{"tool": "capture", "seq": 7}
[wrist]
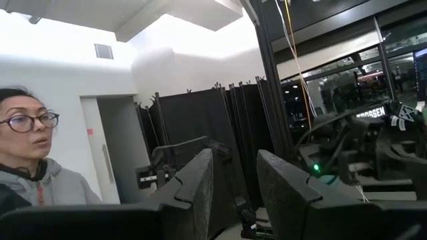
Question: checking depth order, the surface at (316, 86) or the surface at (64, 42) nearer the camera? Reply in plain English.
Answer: It looks like the surface at (64, 42) is nearer.

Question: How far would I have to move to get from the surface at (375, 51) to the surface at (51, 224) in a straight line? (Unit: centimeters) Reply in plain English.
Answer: Around 401cm.

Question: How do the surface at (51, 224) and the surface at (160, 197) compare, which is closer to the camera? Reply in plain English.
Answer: It looks like the surface at (51, 224) is nearer.

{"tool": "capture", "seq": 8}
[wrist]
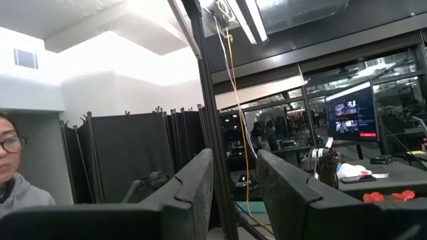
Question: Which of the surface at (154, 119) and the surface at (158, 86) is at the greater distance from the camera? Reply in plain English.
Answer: The surface at (158, 86) is more distant.

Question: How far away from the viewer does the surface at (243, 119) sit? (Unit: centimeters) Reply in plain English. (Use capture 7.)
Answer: Close to 302cm.

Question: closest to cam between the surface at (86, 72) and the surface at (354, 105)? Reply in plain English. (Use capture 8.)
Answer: That's the surface at (354, 105).

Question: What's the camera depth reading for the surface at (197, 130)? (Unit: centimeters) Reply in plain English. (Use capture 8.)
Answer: That's 319cm.

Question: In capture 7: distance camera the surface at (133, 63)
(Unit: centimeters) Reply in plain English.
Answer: Its depth is about 346cm.

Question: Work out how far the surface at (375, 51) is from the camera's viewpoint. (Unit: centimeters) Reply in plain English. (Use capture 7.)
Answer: 313cm from the camera.

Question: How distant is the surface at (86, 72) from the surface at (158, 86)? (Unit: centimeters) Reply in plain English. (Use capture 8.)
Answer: It comes to 101cm.

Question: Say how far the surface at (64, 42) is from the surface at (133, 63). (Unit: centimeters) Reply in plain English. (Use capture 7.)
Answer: approx 93cm

